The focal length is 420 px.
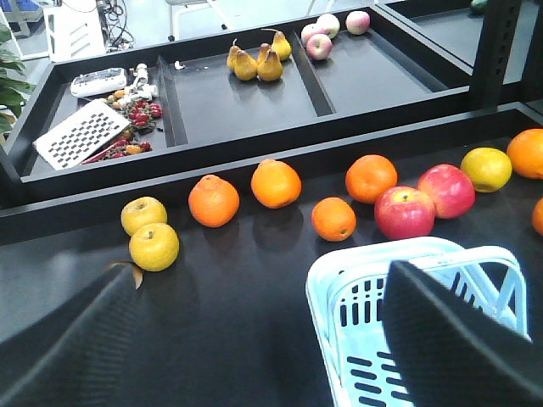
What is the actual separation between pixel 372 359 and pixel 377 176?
0.31 meters

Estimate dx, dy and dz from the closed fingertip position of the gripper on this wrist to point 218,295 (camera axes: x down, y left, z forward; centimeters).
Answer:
(14.4, 6.9, 55.0)

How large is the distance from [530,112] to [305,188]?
0.48 metres

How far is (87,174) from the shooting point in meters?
0.88

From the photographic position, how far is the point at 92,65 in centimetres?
139.8

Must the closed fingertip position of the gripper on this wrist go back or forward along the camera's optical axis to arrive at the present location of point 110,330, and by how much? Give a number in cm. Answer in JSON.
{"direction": "back", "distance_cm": 2.6}

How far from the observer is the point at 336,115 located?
93.4 centimetres

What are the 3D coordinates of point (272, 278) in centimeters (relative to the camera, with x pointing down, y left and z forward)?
(15.1, -1.8, 68.5)

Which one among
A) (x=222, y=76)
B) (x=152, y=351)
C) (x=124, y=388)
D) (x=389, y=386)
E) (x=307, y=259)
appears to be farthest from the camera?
(x=222, y=76)

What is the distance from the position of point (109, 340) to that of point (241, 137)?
0.82 meters

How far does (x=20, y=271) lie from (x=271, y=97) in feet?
2.42

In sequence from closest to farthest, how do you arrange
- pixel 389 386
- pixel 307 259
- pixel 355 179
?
pixel 389 386 → pixel 307 259 → pixel 355 179

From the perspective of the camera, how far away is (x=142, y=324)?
55.8 cm

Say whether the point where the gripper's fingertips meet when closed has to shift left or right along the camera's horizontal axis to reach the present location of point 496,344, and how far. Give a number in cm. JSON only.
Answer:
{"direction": "right", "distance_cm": 4.2}

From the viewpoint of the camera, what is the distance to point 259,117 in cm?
110.7

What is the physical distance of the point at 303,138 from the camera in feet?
3.07

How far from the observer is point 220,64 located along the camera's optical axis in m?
1.41

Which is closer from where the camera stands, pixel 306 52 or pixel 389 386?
pixel 389 386

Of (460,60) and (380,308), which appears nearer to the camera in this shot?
(380,308)

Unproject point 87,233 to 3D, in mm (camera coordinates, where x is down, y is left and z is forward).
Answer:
(93, 337, 824)

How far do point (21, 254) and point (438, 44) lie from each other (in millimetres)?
1123

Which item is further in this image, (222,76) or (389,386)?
(222,76)

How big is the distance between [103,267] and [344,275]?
511 millimetres

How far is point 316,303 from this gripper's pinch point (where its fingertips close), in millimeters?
361

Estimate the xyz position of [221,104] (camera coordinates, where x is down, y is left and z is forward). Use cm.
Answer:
(-22.7, 11.4, 118.4)

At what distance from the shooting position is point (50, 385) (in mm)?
67

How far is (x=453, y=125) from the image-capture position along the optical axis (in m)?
0.87
